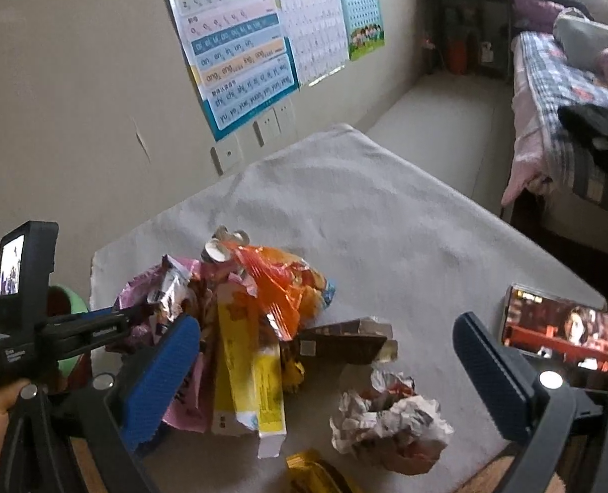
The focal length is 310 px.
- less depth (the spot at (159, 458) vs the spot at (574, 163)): The spot at (159, 458).
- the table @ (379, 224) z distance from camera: 37 cm.
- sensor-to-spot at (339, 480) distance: 17 cm.
